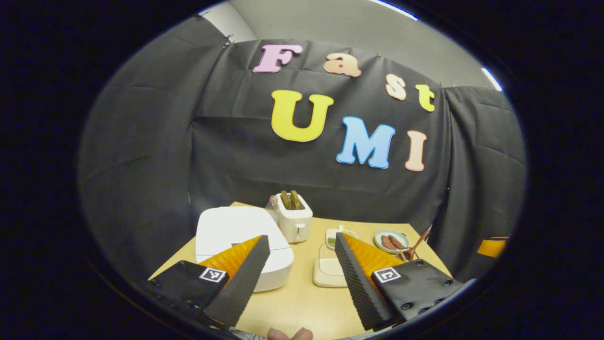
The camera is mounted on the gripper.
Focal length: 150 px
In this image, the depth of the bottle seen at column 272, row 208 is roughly 616 mm.
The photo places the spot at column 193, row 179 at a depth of 855 mm.
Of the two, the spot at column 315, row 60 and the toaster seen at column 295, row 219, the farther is the spot at column 315, row 60.
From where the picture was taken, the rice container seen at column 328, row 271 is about 433 mm away.
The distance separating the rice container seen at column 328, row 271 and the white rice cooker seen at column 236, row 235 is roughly 356 mm.
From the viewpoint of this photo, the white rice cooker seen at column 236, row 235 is 388 mm away.
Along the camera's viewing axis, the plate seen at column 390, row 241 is 608 mm out.
